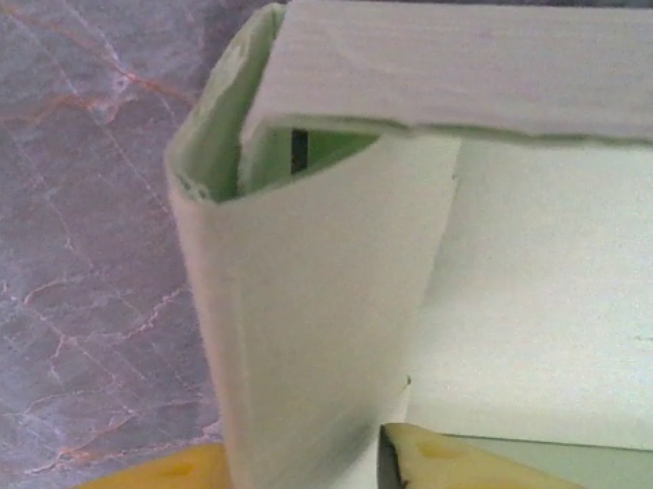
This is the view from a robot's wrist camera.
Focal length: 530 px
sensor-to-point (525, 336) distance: 11 cm
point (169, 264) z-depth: 10 cm
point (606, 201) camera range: 9 cm
